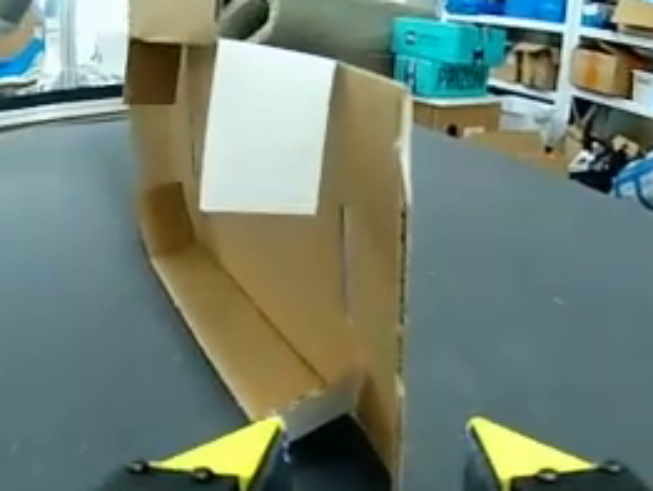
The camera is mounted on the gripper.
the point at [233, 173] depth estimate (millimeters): 140
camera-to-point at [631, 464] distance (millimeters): 183
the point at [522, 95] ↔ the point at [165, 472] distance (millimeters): 3275
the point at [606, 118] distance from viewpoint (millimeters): 2600
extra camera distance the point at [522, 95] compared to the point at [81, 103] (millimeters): 1671
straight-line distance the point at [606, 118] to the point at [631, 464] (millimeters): 2936
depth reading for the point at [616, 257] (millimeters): 385
